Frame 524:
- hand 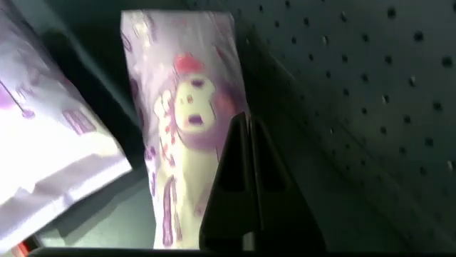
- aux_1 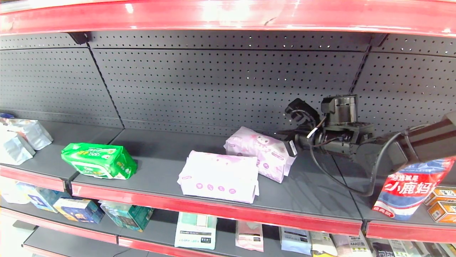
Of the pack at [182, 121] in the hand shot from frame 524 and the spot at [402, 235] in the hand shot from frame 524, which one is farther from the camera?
The spot at [402, 235] in the hand shot from frame 524.
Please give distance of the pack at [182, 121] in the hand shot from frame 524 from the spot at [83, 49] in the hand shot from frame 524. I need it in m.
0.229 m.
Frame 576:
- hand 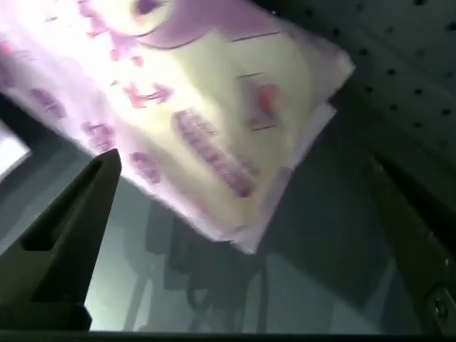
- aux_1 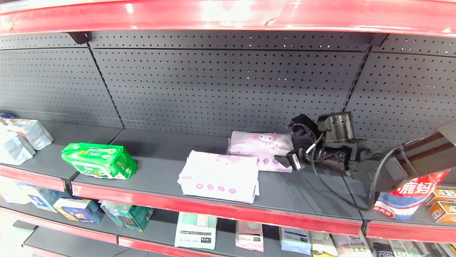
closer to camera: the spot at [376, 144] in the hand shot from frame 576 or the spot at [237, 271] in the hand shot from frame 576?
The spot at [237, 271] in the hand shot from frame 576.
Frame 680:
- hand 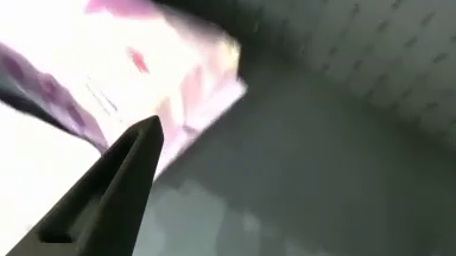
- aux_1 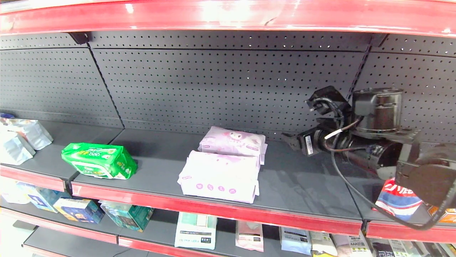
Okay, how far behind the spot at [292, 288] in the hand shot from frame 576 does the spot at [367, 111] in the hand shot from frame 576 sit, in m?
0.046 m.
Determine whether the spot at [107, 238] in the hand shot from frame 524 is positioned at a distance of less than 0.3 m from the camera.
Yes.
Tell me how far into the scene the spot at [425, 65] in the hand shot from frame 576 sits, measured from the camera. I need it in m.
0.209 m.
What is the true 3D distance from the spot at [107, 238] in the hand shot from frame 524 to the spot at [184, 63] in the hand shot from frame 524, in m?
0.170 m.
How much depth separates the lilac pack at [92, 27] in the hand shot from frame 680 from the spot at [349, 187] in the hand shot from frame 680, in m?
0.059 m.
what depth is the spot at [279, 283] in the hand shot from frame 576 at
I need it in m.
0.207 m.
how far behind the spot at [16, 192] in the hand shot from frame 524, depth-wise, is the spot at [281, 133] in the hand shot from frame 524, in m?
0.151 m.
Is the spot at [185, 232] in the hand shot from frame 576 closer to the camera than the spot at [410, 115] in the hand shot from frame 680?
Yes.
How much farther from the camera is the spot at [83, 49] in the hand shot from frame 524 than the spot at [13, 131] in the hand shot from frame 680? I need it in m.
0.068 m.
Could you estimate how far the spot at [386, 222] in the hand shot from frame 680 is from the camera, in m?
0.311 m.
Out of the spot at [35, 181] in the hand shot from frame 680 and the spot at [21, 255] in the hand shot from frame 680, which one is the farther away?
The spot at [35, 181] in the hand shot from frame 680.
